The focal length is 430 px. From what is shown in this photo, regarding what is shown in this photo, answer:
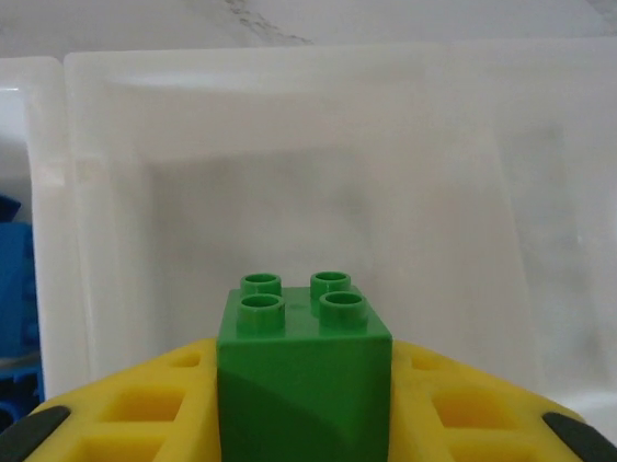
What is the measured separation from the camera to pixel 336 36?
22.5 centimetres

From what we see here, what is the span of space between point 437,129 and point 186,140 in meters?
0.093

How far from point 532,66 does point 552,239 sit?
0.369ft

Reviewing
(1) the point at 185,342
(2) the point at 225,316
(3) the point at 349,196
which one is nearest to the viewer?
(2) the point at 225,316

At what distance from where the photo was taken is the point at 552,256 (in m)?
0.231

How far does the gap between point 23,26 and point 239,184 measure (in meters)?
0.123

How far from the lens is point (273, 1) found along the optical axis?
22.1 centimetres

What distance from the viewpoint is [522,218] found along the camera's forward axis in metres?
0.230

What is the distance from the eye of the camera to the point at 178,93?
130 mm

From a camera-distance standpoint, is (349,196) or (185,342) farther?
(349,196)

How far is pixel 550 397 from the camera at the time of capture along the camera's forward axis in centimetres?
22.1

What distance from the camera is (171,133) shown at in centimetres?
15.3

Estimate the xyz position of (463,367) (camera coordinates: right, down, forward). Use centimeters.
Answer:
(2.8, 2.5, 7.9)

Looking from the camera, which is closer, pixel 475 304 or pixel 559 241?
pixel 475 304

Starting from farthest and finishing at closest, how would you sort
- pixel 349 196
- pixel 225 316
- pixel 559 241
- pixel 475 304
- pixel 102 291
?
1. pixel 559 241
2. pixel 349 196
3. pixel 475 304
4. pixel 102 291
5. pixel 225 316

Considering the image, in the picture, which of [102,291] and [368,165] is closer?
[102,291]

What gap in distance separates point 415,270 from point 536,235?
73mm

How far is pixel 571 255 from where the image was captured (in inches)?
9.18

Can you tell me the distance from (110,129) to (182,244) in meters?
0.079

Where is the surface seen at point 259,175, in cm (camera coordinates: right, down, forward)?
(-2.3, -2.6, 20.4)

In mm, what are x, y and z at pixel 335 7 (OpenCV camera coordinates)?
(15, -119, 227)

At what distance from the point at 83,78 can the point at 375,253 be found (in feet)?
0.466

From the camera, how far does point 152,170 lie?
0.191 m
